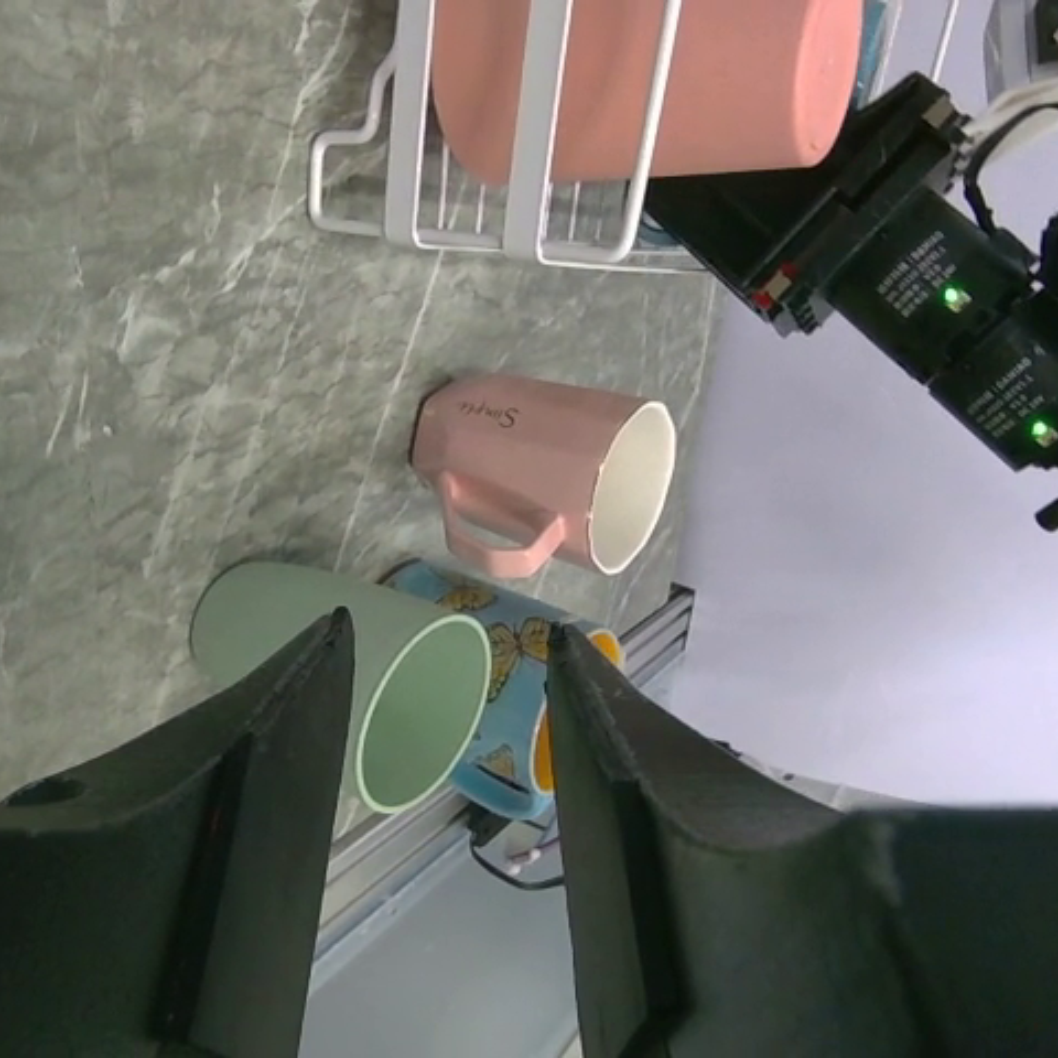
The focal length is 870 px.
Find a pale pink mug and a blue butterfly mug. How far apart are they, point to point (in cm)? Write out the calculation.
Pale pink mug: pixel (543, 463), depth ≈ 37.7 cm
Blue butterfly mug: pixel (492, 750), depth ≈ 39.7 cm
Gap across the image ≈ 13.2 cm
Depth gap = 39.7 − 37.7 = 2.0 cm
Straight-line distance = √(gap across the image² + depth gap²) = √(13.2² + 2.0²) = 13.4 cm
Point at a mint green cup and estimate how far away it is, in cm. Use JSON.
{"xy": [278, 613], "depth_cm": 32.3}
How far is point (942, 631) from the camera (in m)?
0.769
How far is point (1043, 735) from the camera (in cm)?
74.2
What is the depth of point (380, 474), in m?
0.422
